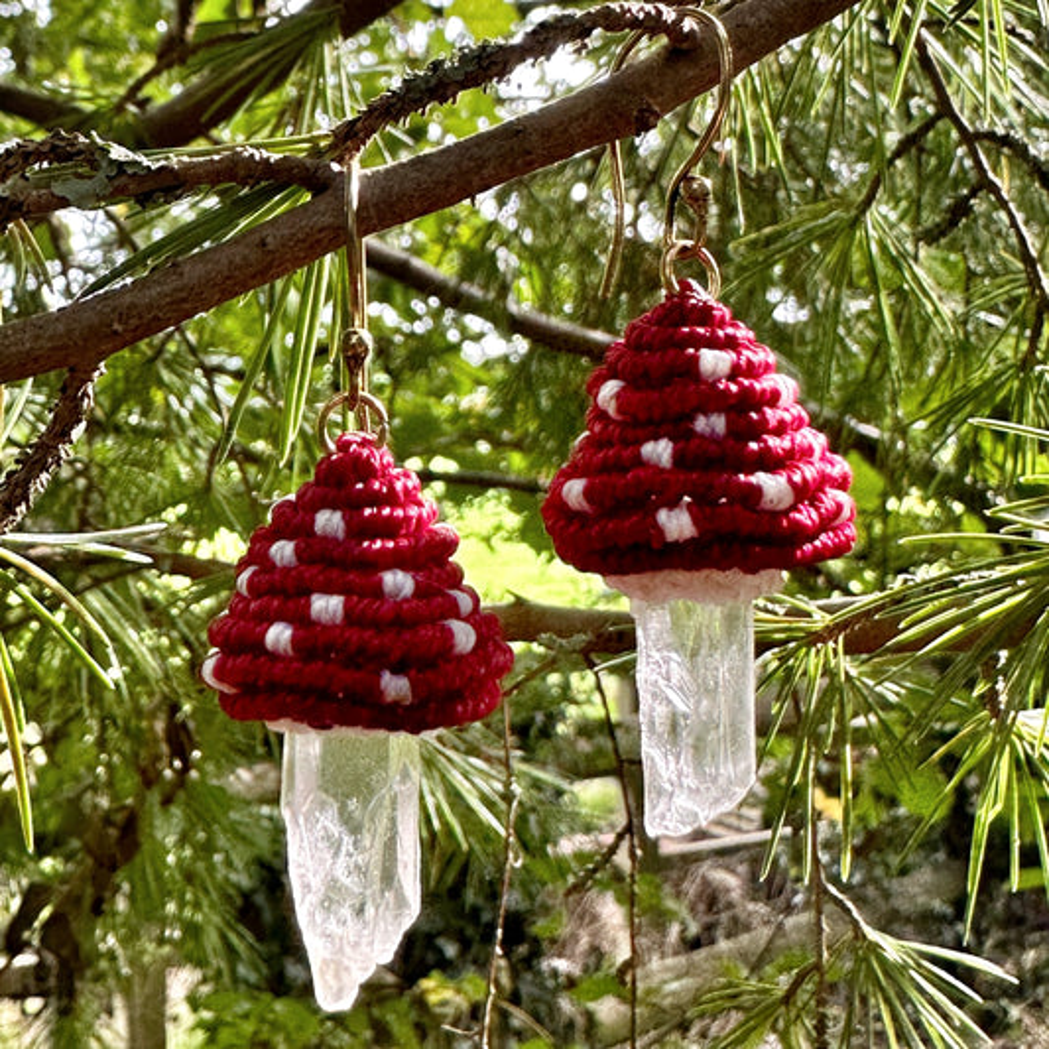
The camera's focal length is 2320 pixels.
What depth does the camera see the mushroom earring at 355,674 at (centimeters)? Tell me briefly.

About 16.6 centimetres.

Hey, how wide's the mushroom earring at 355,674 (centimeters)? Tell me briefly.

2.2 centimetres wide.

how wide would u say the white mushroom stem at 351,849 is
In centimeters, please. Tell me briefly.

1.0 centimetres or so.

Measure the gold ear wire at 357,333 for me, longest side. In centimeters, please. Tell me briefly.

My estimate is 2.2 centimetres.

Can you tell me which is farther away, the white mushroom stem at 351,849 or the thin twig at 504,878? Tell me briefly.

The thin twig is further.

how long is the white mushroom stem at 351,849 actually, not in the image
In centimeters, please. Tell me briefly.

About 2.1 centimetres, I think.

